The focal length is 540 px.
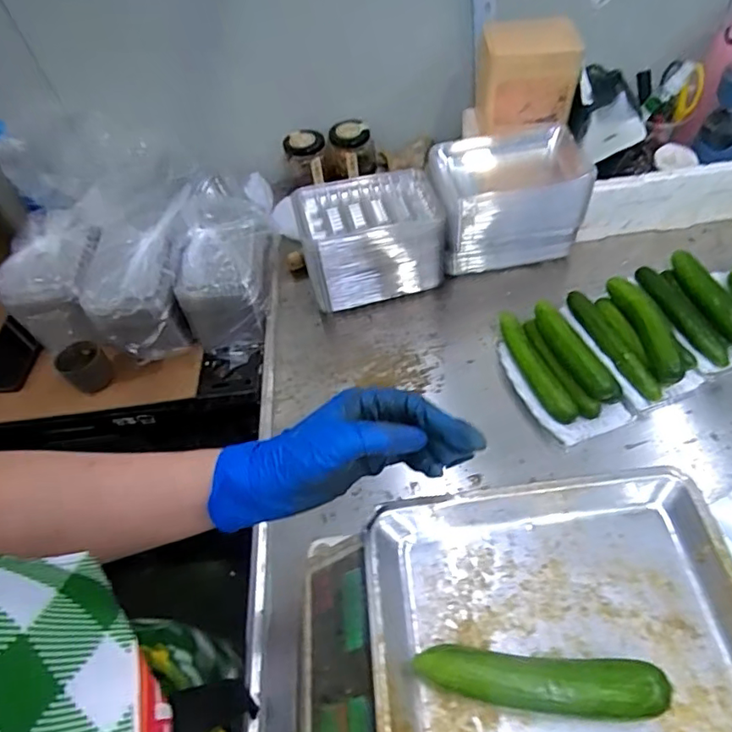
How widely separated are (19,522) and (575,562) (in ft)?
1.174

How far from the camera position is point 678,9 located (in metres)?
0.787

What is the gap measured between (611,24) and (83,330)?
0.916m

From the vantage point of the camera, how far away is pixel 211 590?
1388mm

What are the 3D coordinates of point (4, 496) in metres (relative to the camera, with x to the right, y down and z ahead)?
(-0.216, 0.078, 0.343)

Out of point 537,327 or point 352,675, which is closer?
point 352,675

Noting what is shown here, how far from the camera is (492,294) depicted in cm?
77.6

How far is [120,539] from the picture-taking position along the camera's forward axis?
36.4cm

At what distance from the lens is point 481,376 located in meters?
0.678

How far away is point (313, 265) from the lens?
0.709 meters

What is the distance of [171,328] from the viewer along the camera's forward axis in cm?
79.5

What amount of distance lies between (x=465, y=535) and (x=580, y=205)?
0.522 meters

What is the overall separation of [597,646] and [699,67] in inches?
32.24

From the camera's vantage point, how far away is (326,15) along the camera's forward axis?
702 millimetres

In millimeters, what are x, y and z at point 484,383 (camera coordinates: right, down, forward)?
(149, 22, 670)

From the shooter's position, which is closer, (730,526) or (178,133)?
(730,526)

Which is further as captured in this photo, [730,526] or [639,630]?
[730,526]

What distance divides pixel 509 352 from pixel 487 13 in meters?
0.537

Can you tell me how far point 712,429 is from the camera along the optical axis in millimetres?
609

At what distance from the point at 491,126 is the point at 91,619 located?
2.446 feet

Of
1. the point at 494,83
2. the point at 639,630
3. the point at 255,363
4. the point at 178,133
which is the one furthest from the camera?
the point at 178,133

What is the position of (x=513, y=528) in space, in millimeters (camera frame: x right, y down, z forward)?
(107, 118, 388)

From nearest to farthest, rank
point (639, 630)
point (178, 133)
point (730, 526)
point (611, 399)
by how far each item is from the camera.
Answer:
point (639, 630)
point (730, 526)
point (611, 399)
point (178, 133)
